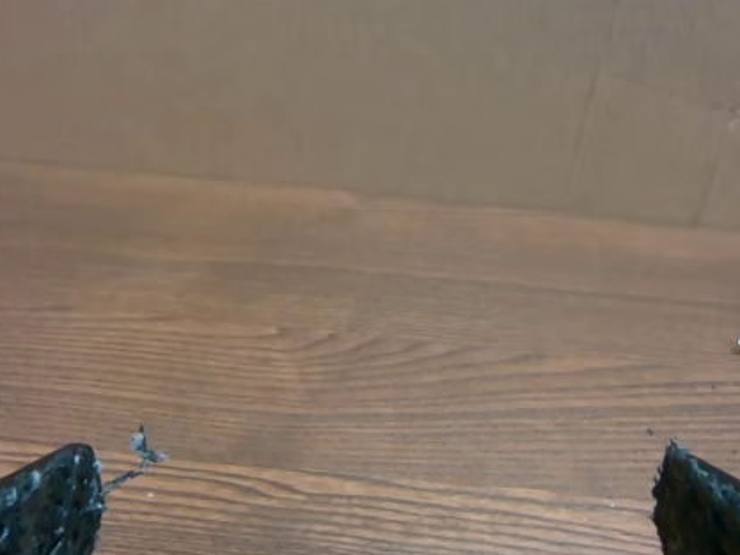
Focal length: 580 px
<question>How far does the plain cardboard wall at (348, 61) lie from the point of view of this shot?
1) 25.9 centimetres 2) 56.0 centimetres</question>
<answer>2) 56.0 centimetres</answer>
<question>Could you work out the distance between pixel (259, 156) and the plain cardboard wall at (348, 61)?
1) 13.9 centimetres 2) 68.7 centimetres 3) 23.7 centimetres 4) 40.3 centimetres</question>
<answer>1) 13.9 centimetres</answer>
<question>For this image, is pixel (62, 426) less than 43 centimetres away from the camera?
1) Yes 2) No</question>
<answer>1) Yes</answer>
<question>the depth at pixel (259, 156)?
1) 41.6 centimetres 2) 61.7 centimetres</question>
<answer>2) 61.7 centimetres</answer>
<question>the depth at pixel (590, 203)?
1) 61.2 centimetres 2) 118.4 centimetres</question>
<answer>1) 61.2 centimetres</answer>
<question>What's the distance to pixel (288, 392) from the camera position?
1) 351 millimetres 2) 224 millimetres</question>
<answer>1) 351 millimetres</answer>
